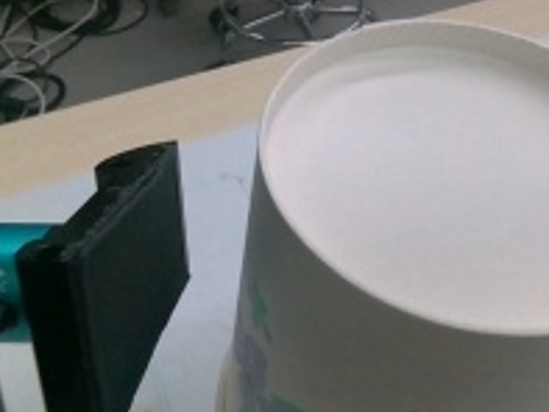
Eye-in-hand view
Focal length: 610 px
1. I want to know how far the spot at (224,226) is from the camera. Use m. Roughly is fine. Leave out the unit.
0.29
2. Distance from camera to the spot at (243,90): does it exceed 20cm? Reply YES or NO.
YES
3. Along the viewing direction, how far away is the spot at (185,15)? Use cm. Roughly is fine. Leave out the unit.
147
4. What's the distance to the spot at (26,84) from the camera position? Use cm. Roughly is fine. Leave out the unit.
130
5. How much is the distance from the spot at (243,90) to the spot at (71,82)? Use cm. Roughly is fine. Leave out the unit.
105
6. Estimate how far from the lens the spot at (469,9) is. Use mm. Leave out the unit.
435
